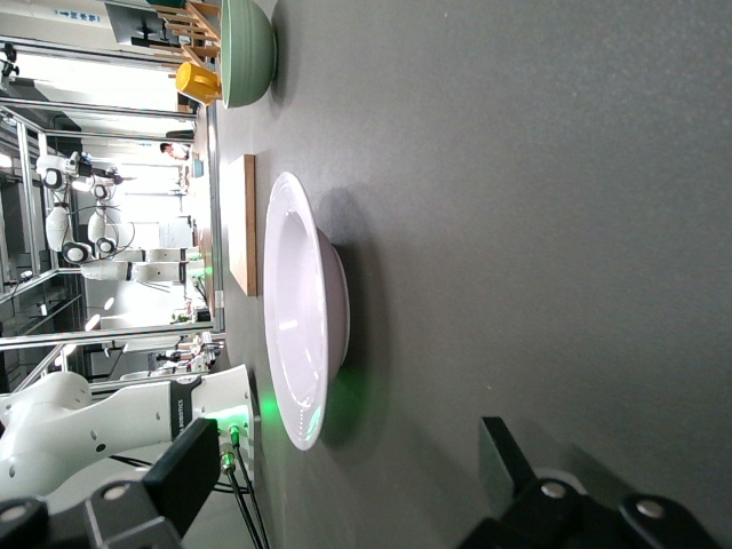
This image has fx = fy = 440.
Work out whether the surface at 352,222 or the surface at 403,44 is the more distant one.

the surface at 352,222

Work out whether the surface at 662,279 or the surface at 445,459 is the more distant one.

the surface at 445,459

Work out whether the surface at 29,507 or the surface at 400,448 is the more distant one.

the surface at 400,448

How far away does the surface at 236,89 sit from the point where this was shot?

approx. 509 mm

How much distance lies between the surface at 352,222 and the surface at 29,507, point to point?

approx. 235 mm

